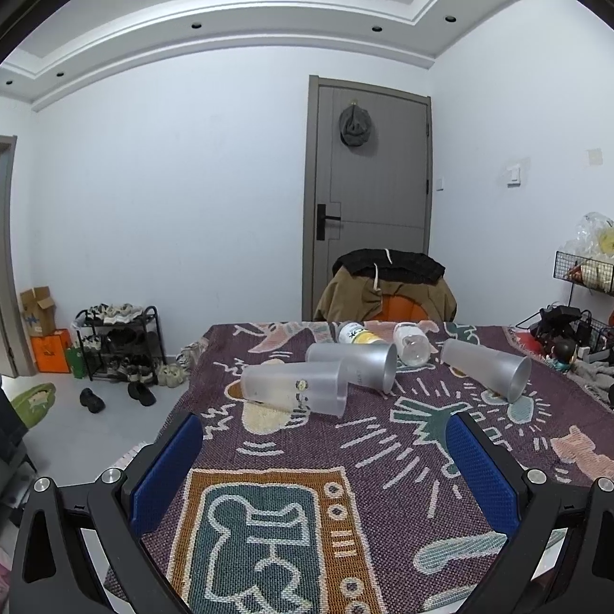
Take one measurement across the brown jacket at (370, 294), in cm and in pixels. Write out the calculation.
True size ~ 58.0 cm
Edge pixels: (322, 294), (453, 294)
Apparent size = 453 - 322 = 131 px
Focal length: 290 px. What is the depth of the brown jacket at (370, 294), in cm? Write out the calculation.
Distance from the camera = focal length * true size / apparent size = 290 * 58.0 / 131 = 128.4 cm
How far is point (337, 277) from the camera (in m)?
1.23
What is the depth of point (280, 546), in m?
0.21
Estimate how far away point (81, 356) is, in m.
1.59
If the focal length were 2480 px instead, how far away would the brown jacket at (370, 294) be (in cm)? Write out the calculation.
Distance from the camera = focal length * true size / apparent size = 2480 * 58.0 / 131 = 1098.0 cm
